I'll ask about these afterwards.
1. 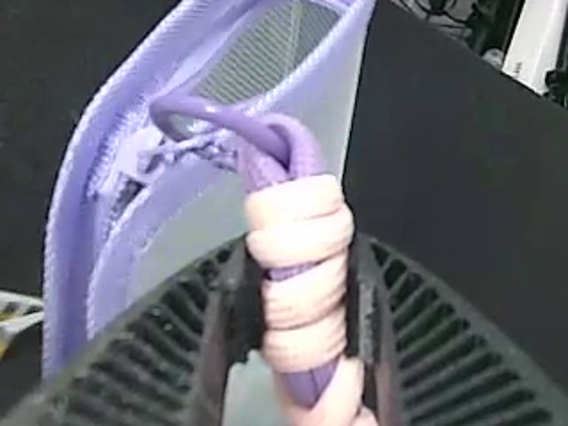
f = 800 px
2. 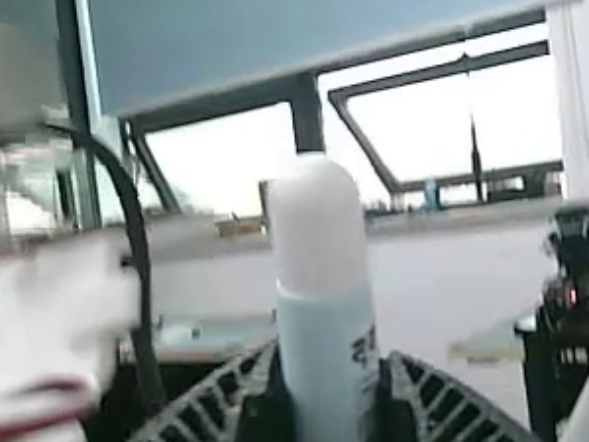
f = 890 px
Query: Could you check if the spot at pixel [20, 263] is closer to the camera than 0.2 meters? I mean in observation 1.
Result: no
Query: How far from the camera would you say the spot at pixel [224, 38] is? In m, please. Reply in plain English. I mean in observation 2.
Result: Its depth is about 2.573 meters.
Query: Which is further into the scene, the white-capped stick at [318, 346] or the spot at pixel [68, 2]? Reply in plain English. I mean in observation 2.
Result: It would be the spot at pixel [68, 2].
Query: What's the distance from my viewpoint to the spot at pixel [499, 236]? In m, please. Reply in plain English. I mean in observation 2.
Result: The spot at pixel [499, 236] sits about 2.140 meters away.
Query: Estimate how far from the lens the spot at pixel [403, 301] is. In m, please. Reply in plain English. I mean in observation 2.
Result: Maybe 2.306 meters.
